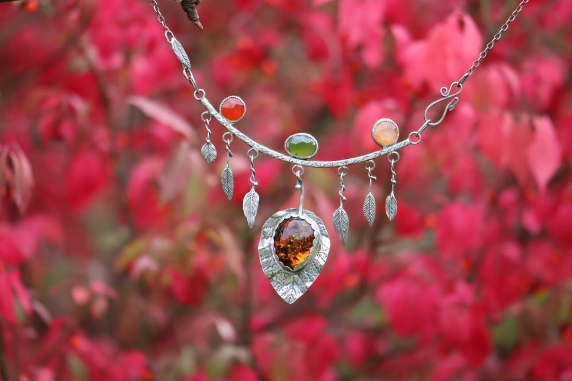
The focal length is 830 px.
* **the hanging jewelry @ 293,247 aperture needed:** 3 cm.
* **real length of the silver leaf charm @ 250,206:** 2 cm.
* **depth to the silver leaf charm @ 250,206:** 38 cm.
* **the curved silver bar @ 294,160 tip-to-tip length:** 10 cm.
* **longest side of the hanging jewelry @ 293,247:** 6 cm.
